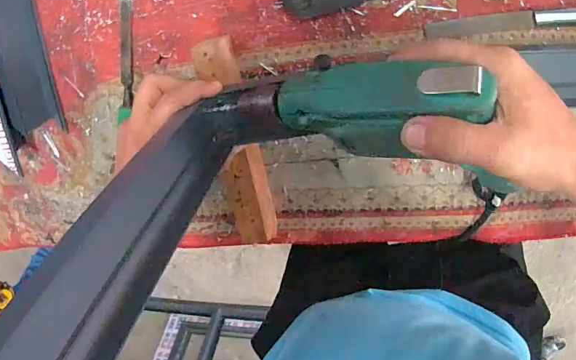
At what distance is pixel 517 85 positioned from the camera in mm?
229

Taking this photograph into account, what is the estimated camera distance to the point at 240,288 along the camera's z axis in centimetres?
159.5

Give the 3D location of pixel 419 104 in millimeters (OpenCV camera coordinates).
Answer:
(75, -43, 245)

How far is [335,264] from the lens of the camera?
631 millimetres

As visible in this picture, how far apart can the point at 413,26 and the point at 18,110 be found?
0.41m

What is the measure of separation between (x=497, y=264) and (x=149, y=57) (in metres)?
0.51

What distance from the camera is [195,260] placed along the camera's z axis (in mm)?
1569

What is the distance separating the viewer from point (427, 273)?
57.3cm

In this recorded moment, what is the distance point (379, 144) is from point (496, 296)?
0.36 metres

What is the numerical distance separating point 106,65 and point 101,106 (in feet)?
0.16

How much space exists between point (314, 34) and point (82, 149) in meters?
0.30

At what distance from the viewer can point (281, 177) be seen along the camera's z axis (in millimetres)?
466

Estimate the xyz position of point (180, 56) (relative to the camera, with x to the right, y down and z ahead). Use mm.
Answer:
(-103, -122, 416)

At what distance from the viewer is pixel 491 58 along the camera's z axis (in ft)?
0.79

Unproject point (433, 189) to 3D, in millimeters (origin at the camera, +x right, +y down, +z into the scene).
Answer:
(146, 7, 431)

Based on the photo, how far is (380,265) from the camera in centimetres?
61.0

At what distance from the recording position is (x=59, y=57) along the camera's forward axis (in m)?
0.44
